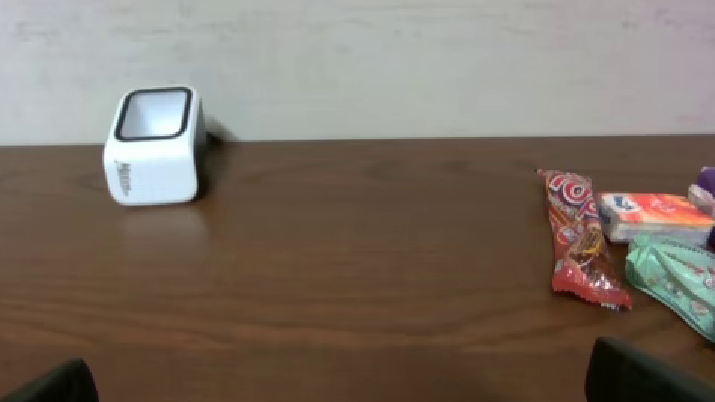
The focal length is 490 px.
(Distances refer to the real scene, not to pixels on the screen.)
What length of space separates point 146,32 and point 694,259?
22.37 inches

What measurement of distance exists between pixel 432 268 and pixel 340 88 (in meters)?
0.282

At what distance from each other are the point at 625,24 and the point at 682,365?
389mm

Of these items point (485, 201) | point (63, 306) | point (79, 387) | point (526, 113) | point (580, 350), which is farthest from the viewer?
point (526, 113)

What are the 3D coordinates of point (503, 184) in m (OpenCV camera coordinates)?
(0.149, -0.017, 0.510)

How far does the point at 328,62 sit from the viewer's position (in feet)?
1.872

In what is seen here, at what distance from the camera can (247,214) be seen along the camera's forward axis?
464 millimetres

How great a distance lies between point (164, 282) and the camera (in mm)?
378

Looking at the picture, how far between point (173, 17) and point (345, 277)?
14.72 inches

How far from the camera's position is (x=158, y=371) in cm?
30.1

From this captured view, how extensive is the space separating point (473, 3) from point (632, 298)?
343 mm

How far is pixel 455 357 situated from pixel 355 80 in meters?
0.367

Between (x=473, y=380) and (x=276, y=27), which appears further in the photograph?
(x=276, y=27)

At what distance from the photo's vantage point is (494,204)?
0.474 metres

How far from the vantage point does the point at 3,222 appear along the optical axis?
0.459 metres

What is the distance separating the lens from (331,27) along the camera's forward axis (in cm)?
55.2

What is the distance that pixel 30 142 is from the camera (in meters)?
0.625

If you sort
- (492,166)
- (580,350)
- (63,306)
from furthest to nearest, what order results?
(492,166)
(63,306)
(580,350)

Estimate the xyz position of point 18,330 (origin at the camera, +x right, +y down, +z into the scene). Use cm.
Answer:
(-24.3, 9.3, 33.2)

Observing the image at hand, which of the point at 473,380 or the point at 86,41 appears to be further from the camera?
the point at 86,41

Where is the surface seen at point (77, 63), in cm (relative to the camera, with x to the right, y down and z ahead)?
(-34.0, -16.7, 57.4)

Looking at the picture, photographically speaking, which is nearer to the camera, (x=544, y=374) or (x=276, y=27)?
(x=544, y=374)

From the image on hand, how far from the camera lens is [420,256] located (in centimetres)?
40.3
